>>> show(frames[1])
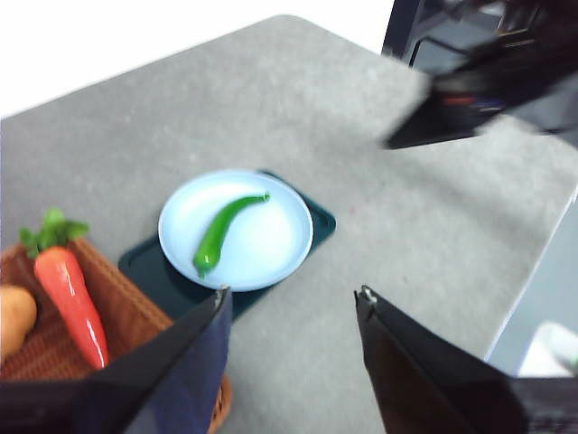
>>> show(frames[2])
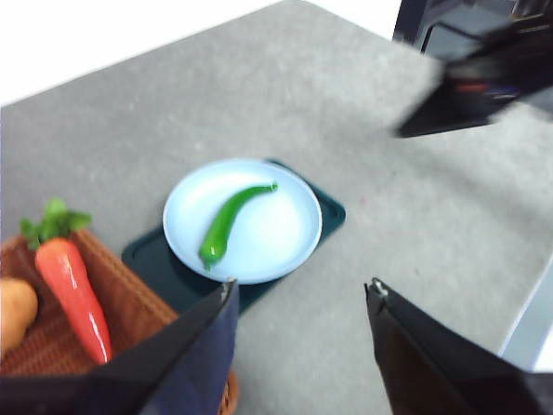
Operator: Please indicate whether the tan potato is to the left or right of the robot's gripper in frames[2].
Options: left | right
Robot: left
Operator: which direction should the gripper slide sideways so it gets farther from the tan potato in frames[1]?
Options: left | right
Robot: right
